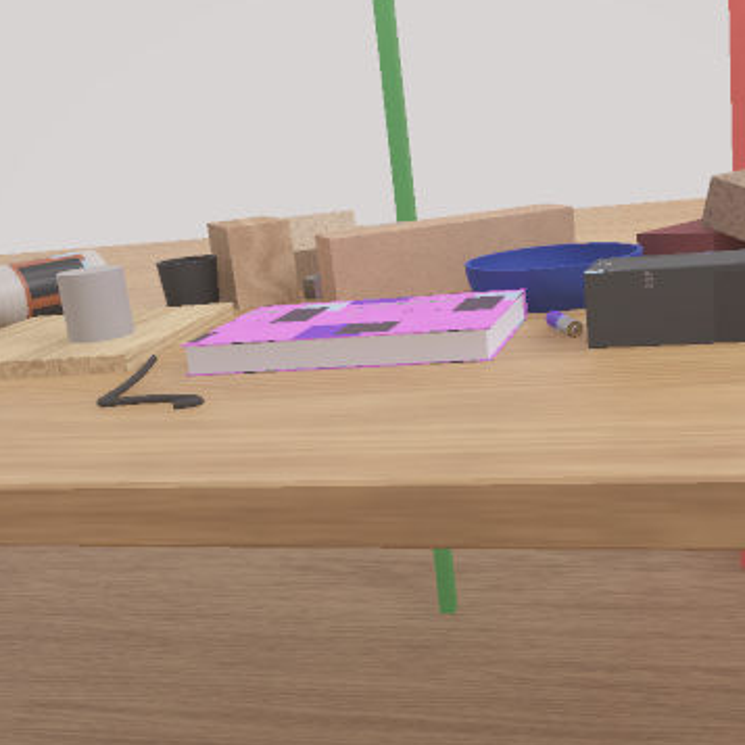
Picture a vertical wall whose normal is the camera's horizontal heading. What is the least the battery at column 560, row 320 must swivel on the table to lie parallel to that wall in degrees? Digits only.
81
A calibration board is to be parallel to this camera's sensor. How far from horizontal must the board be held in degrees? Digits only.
78
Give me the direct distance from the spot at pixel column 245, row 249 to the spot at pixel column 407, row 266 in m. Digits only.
0.142
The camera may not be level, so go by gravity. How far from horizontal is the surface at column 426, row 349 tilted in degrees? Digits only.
89
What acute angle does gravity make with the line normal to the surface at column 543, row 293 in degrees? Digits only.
70
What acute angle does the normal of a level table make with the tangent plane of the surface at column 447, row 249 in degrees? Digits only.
0
